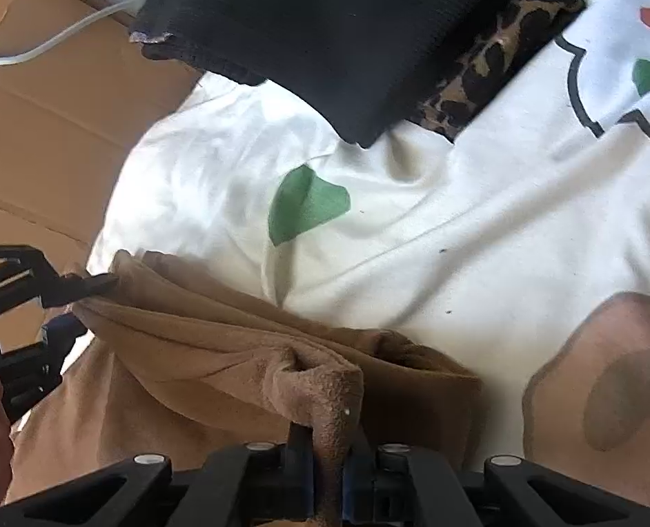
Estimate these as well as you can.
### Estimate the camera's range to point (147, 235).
approx. 0.40 m

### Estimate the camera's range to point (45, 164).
approx. 0.47 m

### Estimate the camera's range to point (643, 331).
approx. 0.13 m

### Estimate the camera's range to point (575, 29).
approx. 0.18 m

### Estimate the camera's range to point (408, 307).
approx. 0.19 m

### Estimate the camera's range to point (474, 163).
approx. 0.19 m

